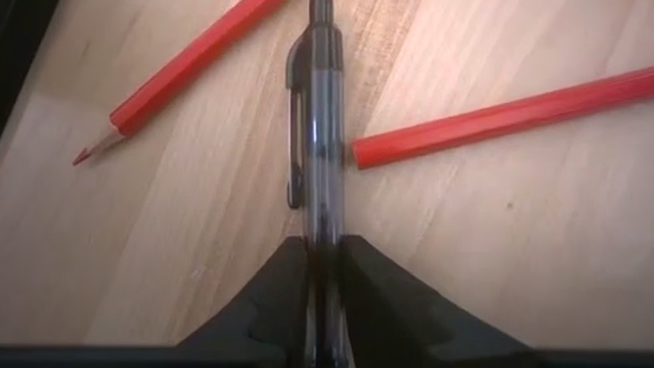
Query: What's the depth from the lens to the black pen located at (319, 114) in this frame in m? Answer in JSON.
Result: {"result_m": 0.095}
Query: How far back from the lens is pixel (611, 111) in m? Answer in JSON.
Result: {"result_m": 0.098}
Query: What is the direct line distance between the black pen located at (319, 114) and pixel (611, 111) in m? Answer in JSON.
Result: {"result_m": 0.063}
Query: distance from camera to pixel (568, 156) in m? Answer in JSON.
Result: {"result_m": 0.098}
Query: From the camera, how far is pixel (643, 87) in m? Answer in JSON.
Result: {"result_m": 0.095}
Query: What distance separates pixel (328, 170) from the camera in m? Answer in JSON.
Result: {"result_m": 0.095}
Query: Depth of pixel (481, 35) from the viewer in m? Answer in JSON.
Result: {"result_m": 0.099}
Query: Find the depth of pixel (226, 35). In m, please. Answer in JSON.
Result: {"result_m": 0.097}
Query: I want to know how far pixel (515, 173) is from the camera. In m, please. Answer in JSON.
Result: {"result_m": 0.098}
